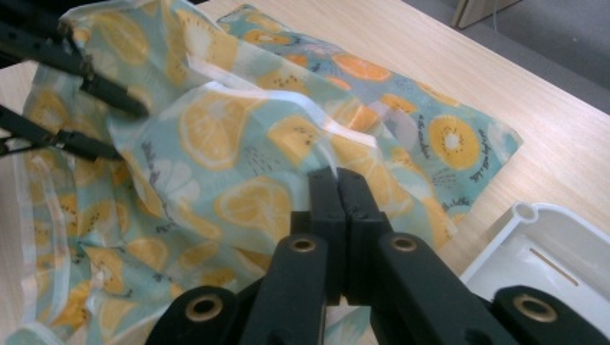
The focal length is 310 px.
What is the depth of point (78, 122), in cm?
22.8
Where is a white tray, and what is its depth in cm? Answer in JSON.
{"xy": [547, 252], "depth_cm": 22.9}
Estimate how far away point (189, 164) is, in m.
0.15
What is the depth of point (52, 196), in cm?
24.6
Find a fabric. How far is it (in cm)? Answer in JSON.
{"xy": [151, 226], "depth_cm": 23.1}
